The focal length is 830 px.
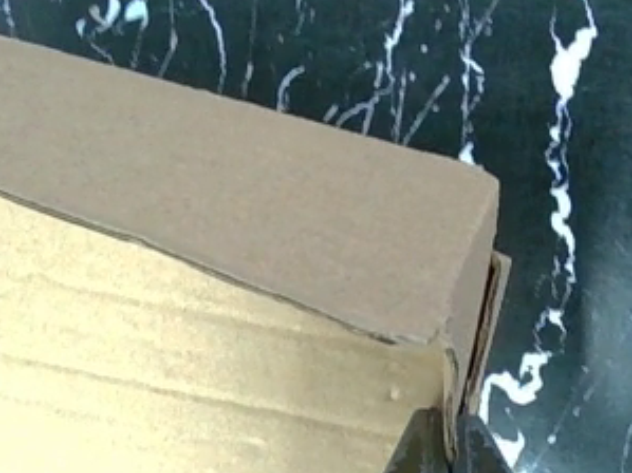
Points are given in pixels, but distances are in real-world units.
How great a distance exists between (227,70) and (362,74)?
5.5 cm

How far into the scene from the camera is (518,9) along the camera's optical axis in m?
0.32

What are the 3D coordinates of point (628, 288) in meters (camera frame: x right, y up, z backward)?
(0.122, -0.020, -0.309)

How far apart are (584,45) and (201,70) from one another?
152 millimetres

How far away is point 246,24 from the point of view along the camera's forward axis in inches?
13.71

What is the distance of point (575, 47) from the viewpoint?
0.32 m

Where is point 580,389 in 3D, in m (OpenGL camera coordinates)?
(0.104, -0.060, -0.313)

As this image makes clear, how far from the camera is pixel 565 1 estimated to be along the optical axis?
31.7 centimetres

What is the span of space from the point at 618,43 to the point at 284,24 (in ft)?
0.43

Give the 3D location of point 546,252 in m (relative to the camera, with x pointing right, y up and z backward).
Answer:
(0.090, -0.006, -0.317)

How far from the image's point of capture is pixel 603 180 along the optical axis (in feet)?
1.02

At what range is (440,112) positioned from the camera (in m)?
0.33

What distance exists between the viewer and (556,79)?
12.49 inches

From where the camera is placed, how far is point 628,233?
12.18 inches

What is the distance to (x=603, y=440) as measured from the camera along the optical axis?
1.019ft
